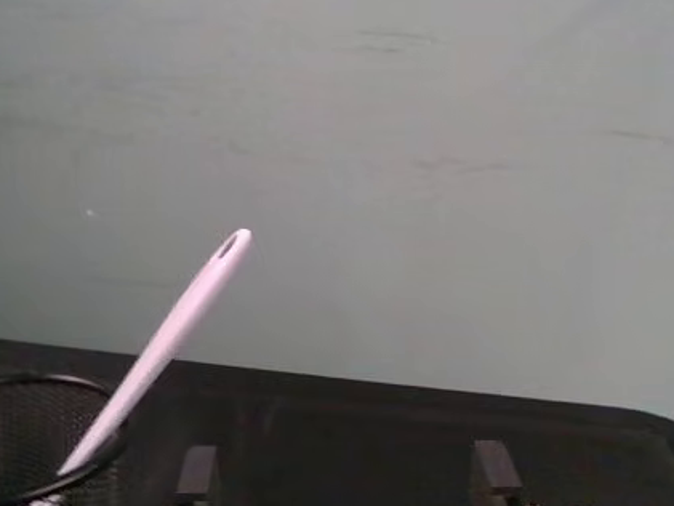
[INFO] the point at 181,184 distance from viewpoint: 80 cm.
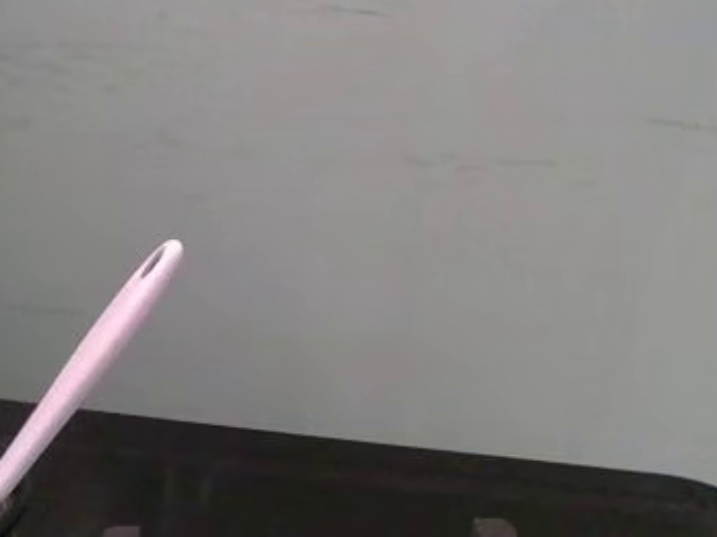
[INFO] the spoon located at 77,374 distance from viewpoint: 22 cm.
